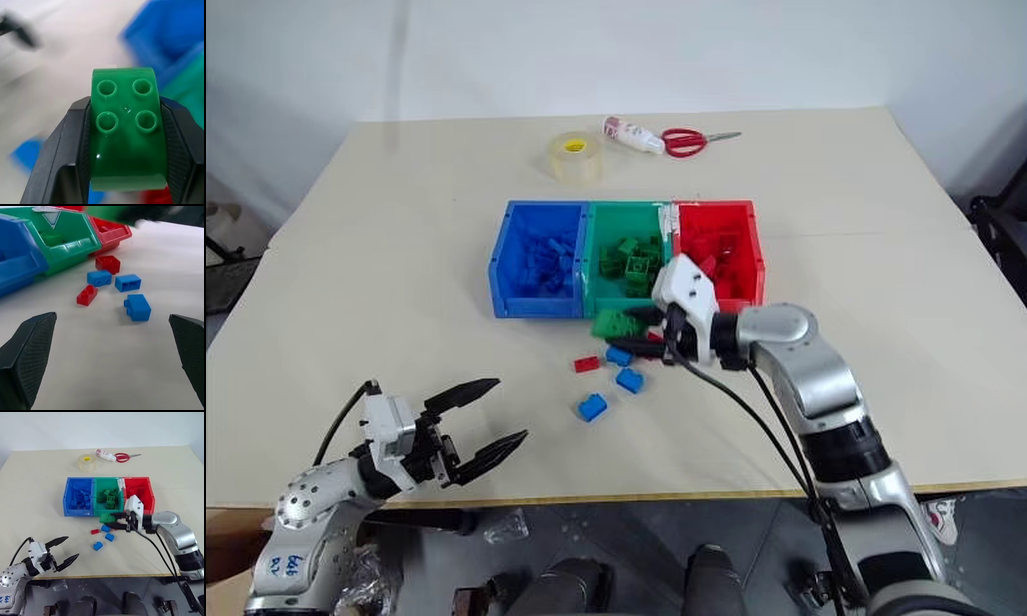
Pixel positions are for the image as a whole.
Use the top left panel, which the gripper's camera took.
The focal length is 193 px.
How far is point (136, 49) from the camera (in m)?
0.253
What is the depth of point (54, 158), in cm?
5.8
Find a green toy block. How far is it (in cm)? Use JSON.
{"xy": [126, 126], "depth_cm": 8.0}
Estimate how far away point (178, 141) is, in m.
0.063
